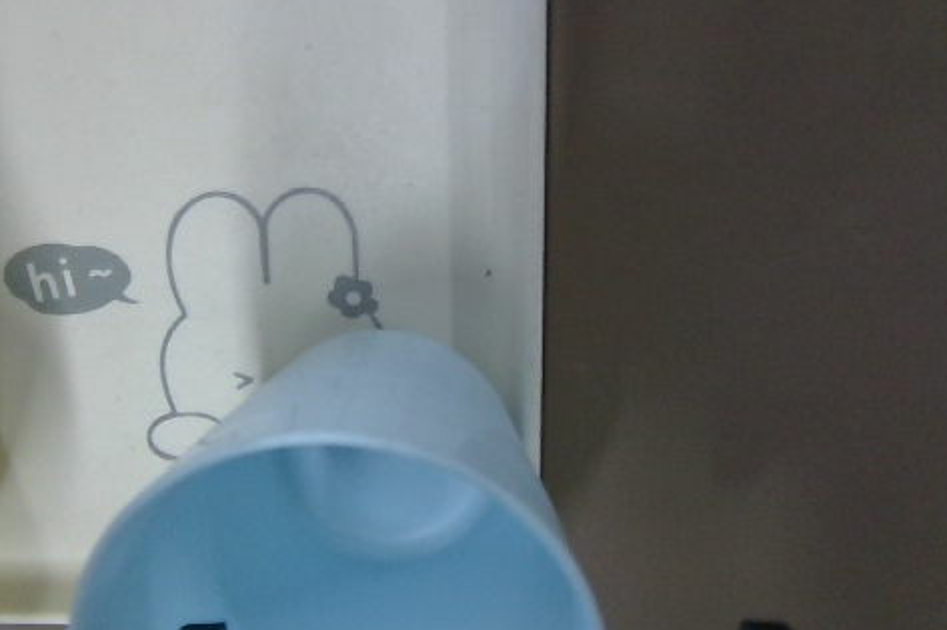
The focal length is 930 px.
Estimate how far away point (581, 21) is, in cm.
18.5
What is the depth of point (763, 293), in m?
0.199
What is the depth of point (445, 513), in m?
0.213
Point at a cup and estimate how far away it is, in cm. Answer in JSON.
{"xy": [361, 523], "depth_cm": 21.4}
